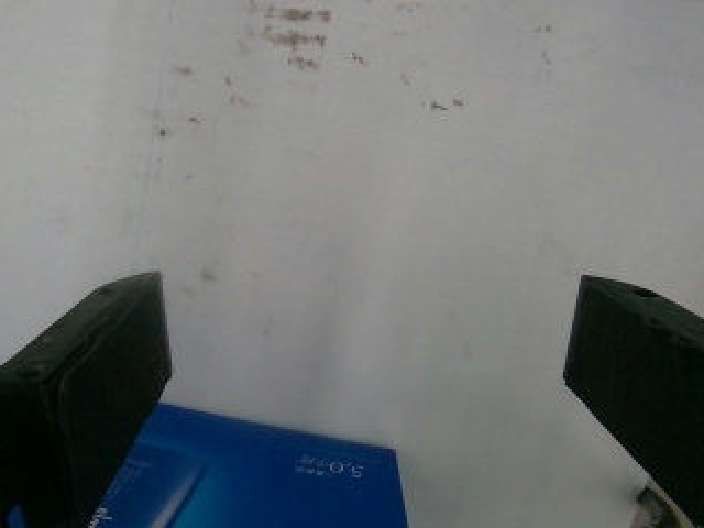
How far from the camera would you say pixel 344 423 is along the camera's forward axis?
25.9cm

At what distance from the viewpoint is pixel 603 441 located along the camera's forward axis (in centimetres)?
26.5

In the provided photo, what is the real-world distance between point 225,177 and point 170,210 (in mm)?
34

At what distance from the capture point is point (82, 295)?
24.6 cm

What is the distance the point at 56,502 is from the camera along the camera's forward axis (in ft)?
0.199

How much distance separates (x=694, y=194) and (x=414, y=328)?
152 mm

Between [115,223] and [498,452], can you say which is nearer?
[115,223]

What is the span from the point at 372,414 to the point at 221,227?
0.420ft

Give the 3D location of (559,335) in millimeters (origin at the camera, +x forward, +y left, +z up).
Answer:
(254, -107, -37)

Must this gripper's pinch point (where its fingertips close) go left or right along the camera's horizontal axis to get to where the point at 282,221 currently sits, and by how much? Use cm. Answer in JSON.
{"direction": "left", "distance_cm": 3.7}

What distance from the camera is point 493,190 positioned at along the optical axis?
242 mm

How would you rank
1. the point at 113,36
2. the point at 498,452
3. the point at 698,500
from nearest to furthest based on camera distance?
the point at 698,500
the point at 113,36
the point at 498,452

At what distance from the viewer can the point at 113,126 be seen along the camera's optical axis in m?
0.233

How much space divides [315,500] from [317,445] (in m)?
0.043

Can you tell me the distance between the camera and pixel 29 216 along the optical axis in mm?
240

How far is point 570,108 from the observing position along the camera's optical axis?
0.237m

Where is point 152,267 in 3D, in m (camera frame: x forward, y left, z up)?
(0.245, 0.105, -0.002)

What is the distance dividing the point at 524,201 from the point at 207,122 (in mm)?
163

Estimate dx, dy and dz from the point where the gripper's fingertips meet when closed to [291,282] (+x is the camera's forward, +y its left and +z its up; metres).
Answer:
(0.133, 0.033, -0.002)

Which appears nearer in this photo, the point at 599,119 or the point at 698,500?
the point at 698,500

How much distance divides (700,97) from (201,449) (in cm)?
29.2

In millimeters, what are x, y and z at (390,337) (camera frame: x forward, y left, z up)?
(252, -20, -39)

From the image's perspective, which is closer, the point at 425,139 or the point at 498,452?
the point at 425,139

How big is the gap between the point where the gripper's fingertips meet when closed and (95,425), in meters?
0.063

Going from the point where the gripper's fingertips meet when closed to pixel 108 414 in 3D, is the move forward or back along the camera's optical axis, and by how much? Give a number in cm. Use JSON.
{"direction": "back", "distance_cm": 4.2}

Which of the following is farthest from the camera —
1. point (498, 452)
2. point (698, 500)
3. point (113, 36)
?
point (498, 452)

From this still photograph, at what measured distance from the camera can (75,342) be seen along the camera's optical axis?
0.067 meters
